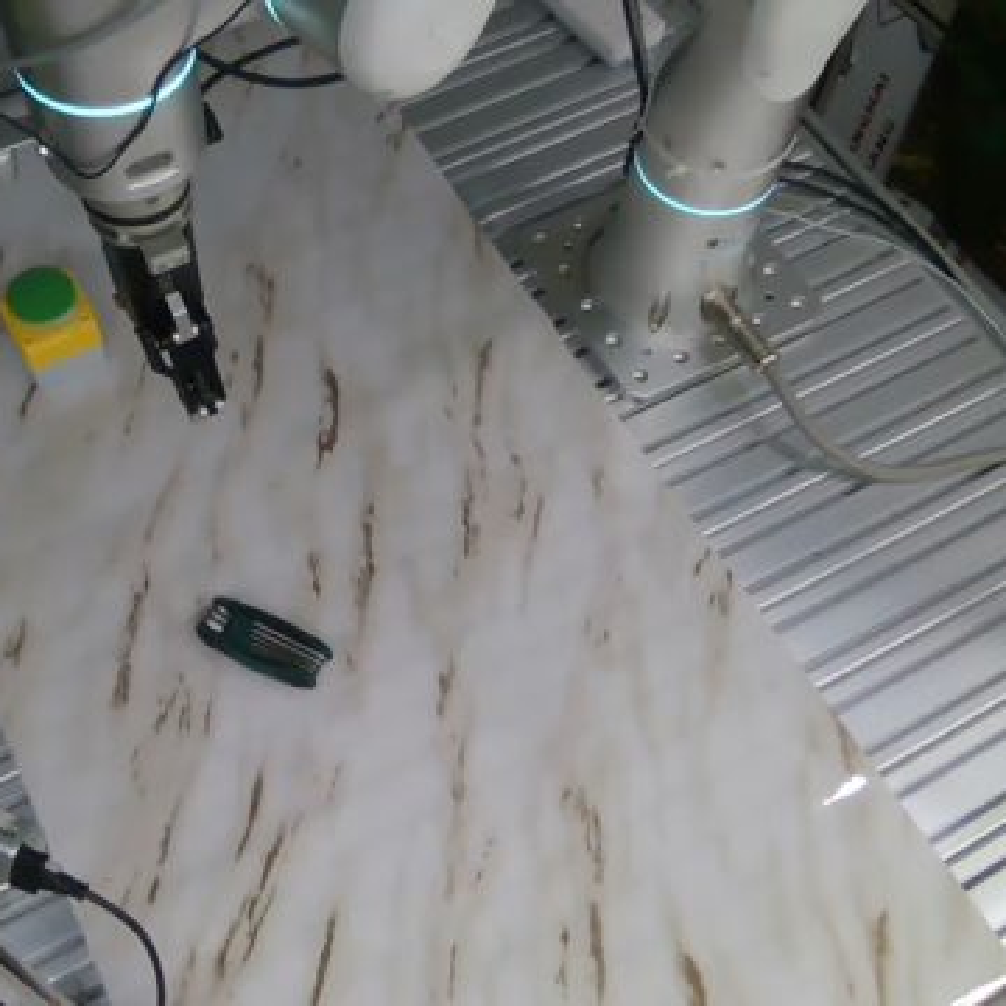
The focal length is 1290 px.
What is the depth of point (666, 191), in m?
1.088
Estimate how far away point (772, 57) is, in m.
0.931
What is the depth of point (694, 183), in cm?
106.4
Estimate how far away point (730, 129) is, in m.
1.008
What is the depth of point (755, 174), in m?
1.058
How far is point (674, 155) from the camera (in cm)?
105.3
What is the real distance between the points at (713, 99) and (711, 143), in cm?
4.3
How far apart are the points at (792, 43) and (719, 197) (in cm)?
17.0
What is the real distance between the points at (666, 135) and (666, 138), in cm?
0.2
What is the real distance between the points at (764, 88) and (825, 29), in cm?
5.8
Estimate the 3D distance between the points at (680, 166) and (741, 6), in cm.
16.8
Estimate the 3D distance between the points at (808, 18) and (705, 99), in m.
0.109
